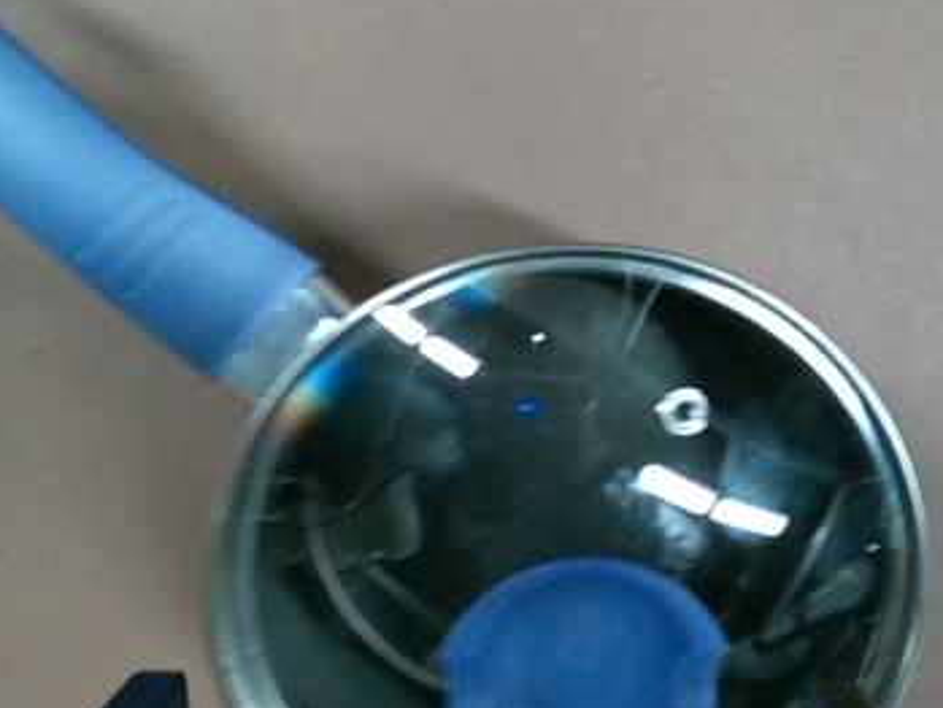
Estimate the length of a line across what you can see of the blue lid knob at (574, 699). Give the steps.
Actual size ≈ 5.1 cm
Edges: (449, 699), (714, 699)
Size in the image = 714 − 449 = 265 px
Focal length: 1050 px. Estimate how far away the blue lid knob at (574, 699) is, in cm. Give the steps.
Distance from the camera = focal length × actual size ÷ size in the image = 1050 × 5.1 ÷ 265 = 20.2 cm
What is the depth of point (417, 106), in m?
0.309
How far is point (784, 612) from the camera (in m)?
0.255
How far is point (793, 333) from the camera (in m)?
0.236
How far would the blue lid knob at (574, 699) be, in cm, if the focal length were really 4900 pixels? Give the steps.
Distance from the camera = focal length × actual size ÷ size in the image = 4900 × 5.1 ÷ 265 = 94.3 cm
